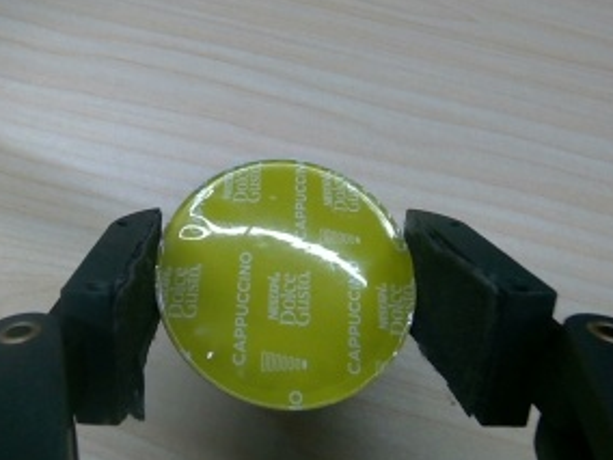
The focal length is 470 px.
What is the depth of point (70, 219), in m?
0.153
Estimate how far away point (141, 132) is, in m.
0.168
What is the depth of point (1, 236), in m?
0.150
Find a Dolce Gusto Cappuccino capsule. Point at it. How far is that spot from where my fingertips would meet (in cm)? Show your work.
Where the fingertips would meet: pixel (277, 238), depth ~ 11.2 cm
Dolce Gusto Cappuccino capsule: pixel (288, 290), depth ~ 8.3 cm
Forward = object depth - fingertip depth = 8.3 - 11.2 = -2.9 cm
Right of the fingertips ~ -0.1 cm
Down from the fingertips ~ 0.7 cm
Total distance = sqrt(forward**2 + right**2 + down**2) = sqrt((-2.9)**2 + (-0.1)**2 + 0.7**2) = 3.0 cm
